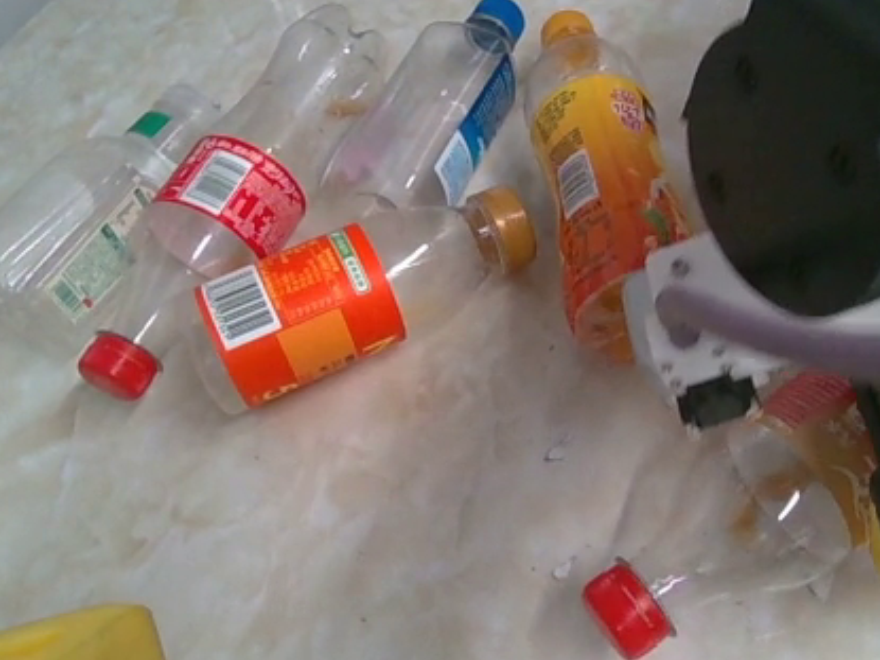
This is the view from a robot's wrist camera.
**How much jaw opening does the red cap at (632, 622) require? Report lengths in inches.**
0.8in

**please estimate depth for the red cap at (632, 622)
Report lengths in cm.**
27.5cm

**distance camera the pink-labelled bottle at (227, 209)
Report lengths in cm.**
38.6cm

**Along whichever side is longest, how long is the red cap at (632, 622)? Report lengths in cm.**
2.9cm

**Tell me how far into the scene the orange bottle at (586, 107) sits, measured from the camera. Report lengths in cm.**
38.6cm

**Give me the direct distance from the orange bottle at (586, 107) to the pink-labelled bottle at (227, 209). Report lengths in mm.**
173mm

